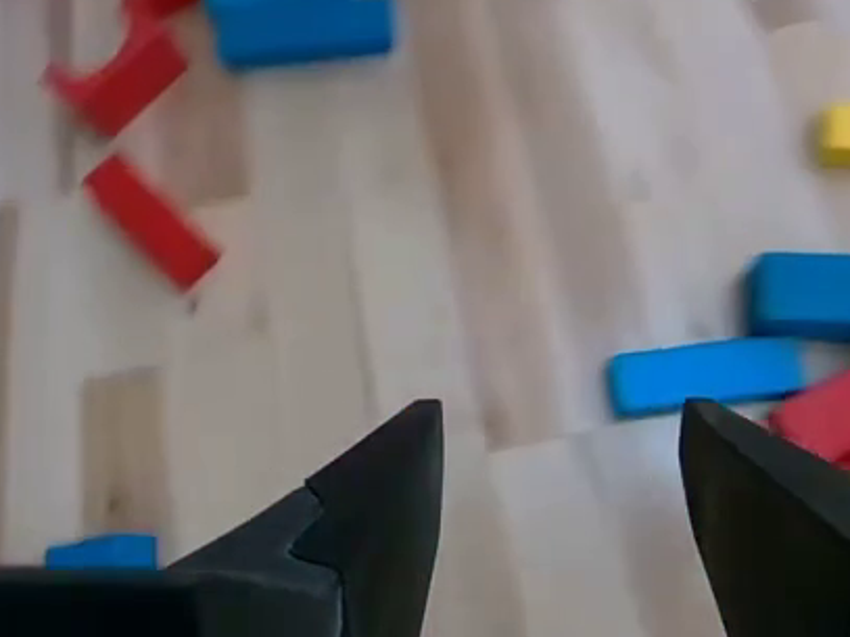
The blue block seen at (742, 370) stays put; if you carried the red block seen at (166, 237) there, would you move it right or left across the image?
right
With the blue block seen at (742, 370) as the fixed target, is the red block seen at (166, 237) moved down or up in the image?
down
Is the red block seen at (166, 237) too wide for a 0.034 m grip?
No.
